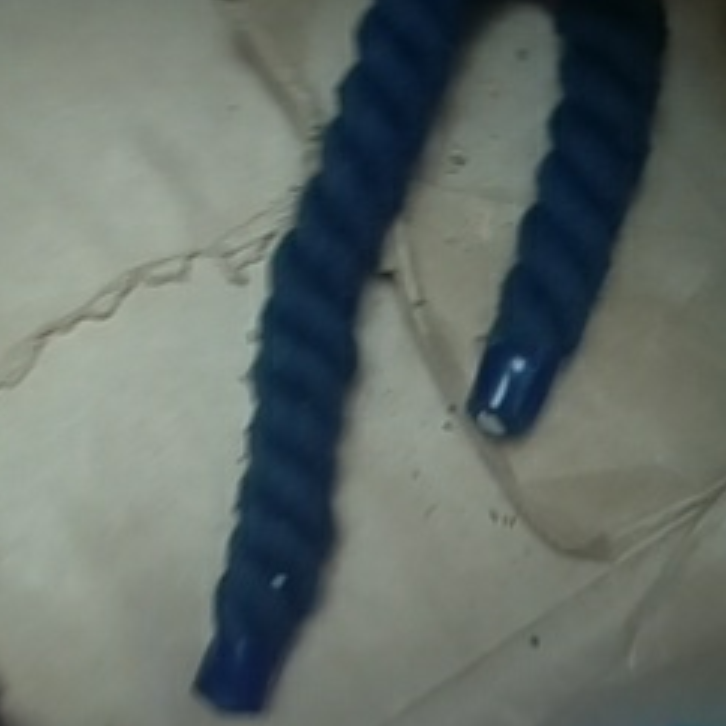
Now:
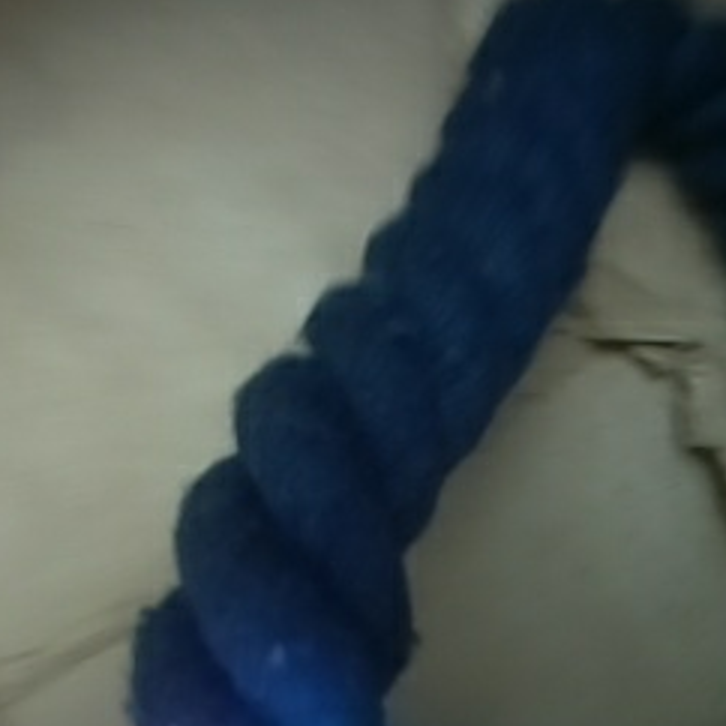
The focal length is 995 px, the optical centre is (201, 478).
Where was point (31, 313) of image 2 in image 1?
out of view
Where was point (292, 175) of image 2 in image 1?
[110, 78]
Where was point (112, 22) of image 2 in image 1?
out of view
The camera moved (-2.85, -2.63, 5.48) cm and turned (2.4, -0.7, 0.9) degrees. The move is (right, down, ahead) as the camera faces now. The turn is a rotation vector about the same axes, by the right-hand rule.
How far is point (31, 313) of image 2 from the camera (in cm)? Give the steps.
Same point in image 1: out of view, so can't triangulate
Estimated depth ~ 13.5 cm
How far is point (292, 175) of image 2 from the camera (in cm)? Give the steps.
Same point in image 1: (110, 78)
Lens distortion: small
Corrected for the turn = (110, 78) rotated by (-2.4, 0.7, -0.9) degrees = (118, 127)
Parallax in x = 118 - 292 = -174 px
Pixels from centre = 118 - 201 = -83 px
Depth = (focal length * move right - pixels from centre * move ahead) / parallax = (995 * (-2.85) - (-83) * 5.48) / (-174) = (-2835.75 - (-454.84)) / (-174) = -2380.91 / (-174) = 13.7 cm
